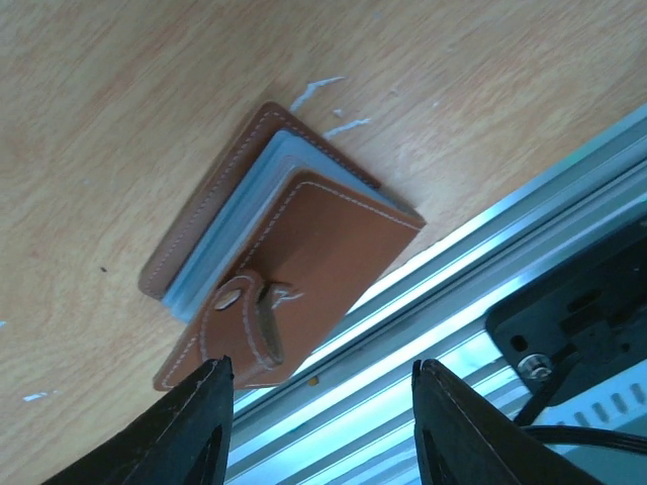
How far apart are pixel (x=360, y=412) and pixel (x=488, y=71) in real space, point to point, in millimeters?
179 mm

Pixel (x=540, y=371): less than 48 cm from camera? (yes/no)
yes

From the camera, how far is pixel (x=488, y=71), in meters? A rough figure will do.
0.15 m

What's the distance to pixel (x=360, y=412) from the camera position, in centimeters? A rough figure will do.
22 cm

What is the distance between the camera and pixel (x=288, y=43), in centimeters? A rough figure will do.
14 cm

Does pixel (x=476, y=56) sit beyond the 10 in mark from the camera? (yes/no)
no

